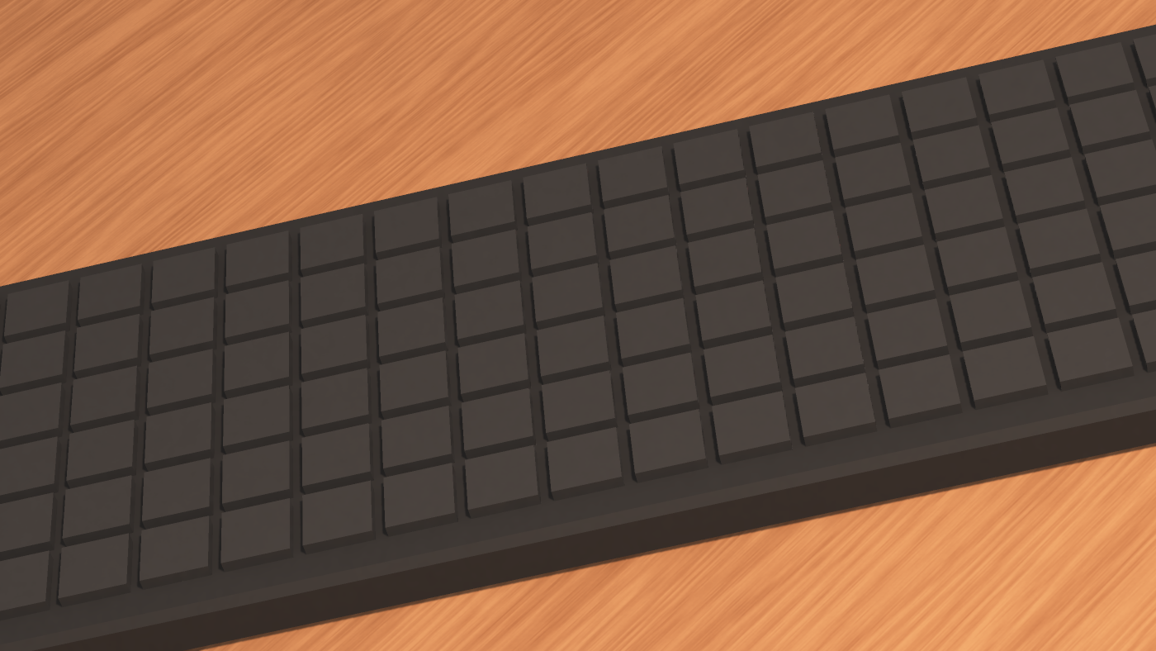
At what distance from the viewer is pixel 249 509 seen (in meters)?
0.742

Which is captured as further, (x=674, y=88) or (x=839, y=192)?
(x=674, y=88)

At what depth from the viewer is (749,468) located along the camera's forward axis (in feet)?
2.359

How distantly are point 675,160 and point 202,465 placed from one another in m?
0.140

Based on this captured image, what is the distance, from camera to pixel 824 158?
790 millimetres

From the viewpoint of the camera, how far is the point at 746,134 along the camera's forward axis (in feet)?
2.637

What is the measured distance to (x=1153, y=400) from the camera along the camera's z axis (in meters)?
0.707

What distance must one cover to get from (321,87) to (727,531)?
0.720ft

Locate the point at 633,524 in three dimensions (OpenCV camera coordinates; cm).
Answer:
(1.2, 4.4, 71.9)

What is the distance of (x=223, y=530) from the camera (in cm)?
73.9

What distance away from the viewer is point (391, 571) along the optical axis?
28.49 inches

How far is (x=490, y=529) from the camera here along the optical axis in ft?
2.375

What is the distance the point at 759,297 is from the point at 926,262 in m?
0.039

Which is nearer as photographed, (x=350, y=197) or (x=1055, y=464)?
(x=1055, y=464)

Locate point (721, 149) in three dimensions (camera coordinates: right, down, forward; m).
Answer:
(0.035, -0.043, 0.797)

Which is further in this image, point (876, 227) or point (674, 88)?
point (674, 88)

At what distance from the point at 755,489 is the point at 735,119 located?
0.146m

